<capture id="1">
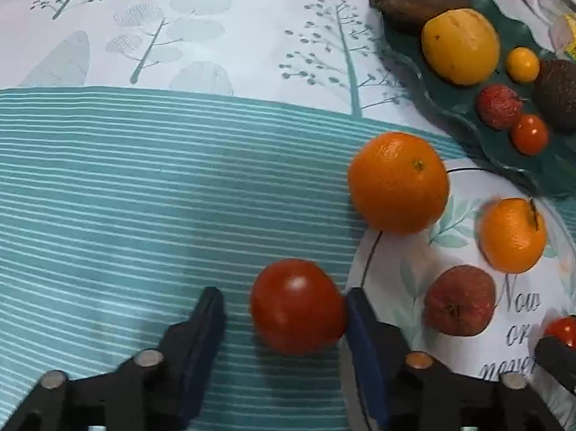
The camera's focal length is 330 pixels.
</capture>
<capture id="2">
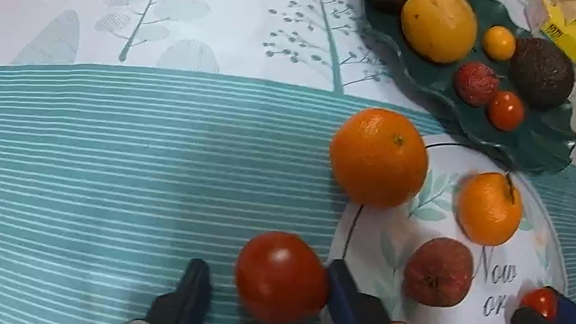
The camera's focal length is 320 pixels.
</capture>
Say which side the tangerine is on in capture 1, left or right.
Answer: right
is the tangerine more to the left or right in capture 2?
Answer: right
